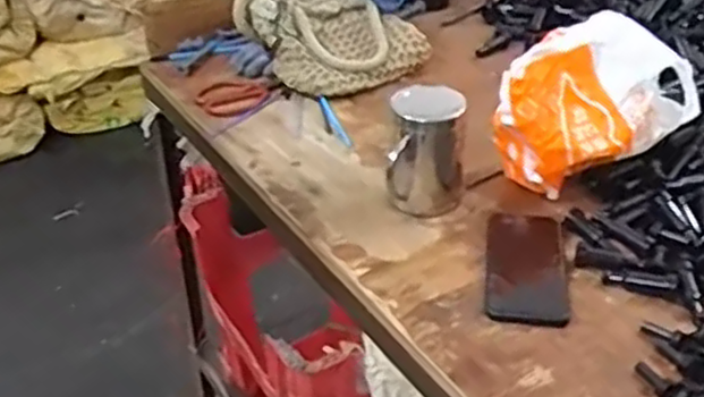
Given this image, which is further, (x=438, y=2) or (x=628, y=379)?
(x=438, y=2)

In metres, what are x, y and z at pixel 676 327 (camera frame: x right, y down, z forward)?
(0.282, 0.112, 0.690)

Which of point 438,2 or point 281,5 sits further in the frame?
point 438,2

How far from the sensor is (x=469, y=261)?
30.59 inches

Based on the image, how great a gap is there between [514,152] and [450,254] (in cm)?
13.8

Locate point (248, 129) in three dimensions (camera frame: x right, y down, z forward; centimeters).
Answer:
(-13.0, -8.7, 99.9)

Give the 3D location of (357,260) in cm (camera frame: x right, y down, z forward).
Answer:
(0.6, 6.1, 78.0)

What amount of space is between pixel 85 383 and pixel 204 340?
320 mm

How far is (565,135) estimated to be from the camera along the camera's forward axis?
0.782 metres

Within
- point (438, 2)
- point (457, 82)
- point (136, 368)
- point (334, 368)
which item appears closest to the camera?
point (334, 368)

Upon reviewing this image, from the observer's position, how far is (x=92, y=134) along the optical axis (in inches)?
92.16

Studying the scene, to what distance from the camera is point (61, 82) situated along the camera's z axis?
2203mm

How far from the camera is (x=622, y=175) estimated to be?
2.817 feet

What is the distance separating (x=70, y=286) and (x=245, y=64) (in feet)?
3.221

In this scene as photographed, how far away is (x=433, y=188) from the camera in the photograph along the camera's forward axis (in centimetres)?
84.7

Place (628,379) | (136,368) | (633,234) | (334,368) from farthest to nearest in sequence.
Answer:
(136,368), (334,368), (633,234), (628,379)

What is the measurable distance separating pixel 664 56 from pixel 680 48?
0.820ft

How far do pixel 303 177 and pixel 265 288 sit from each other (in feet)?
3.083

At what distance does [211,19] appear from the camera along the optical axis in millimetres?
1165

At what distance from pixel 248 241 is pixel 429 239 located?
0.553 meters

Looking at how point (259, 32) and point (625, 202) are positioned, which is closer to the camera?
point (625, 202)

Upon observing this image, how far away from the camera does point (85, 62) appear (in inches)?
87.03

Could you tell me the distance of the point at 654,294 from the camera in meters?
0.728
